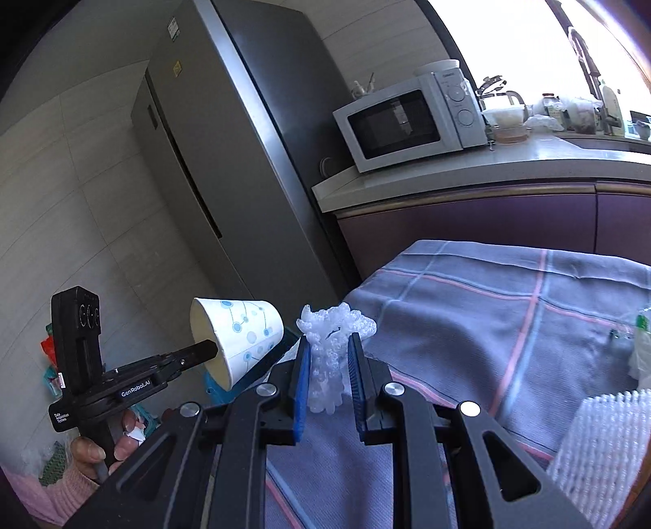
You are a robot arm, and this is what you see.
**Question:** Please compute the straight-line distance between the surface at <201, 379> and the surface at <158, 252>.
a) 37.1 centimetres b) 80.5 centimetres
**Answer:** b

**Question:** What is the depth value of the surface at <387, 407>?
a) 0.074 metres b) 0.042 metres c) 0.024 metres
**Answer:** a

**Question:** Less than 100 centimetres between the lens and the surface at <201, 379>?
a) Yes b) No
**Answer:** b

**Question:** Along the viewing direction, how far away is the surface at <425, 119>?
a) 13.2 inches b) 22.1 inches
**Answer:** b

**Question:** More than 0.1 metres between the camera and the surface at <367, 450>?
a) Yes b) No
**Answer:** a

